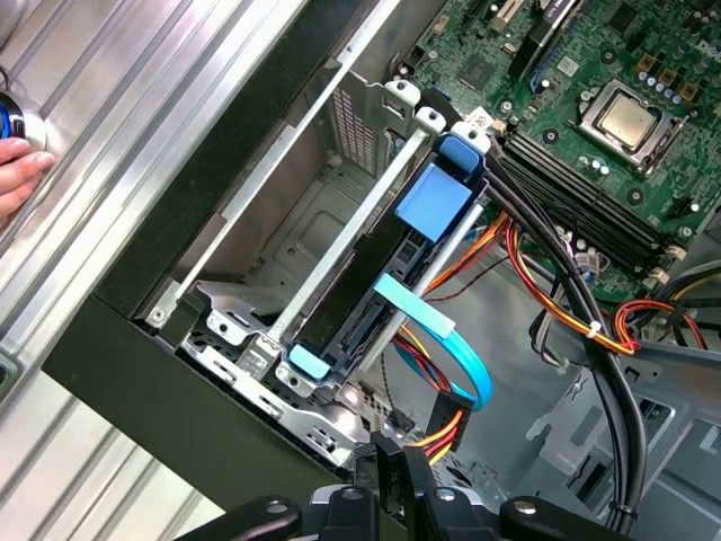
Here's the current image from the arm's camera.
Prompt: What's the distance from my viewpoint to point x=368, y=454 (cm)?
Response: 14.5cm.

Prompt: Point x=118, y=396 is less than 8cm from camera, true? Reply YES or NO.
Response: NO.

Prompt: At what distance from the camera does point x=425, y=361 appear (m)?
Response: 0.231m.

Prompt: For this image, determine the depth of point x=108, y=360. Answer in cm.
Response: 16.6cm.

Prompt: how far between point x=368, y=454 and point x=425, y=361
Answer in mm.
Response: 93mm.

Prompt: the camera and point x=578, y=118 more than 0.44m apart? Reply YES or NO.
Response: NO.

